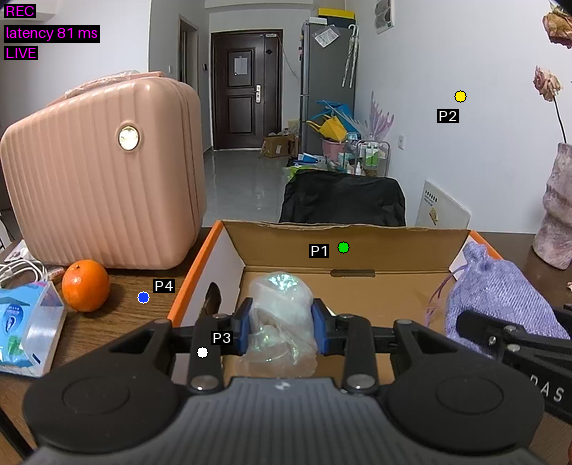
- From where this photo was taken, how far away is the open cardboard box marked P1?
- About 31.4 cm from the camera.
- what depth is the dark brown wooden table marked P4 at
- Estimated at 28.3 cm.
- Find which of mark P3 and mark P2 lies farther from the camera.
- I'd go with mark P2.
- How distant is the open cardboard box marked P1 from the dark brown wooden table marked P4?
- That's roughly 24.8 cm.
